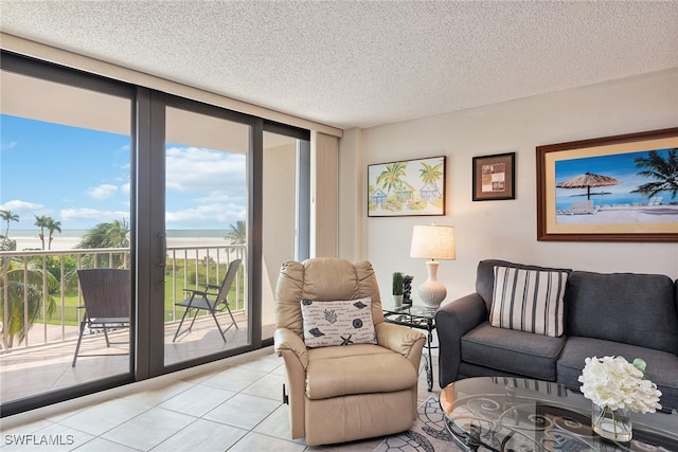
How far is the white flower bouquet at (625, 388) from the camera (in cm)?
143.9
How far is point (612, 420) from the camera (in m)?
1.503
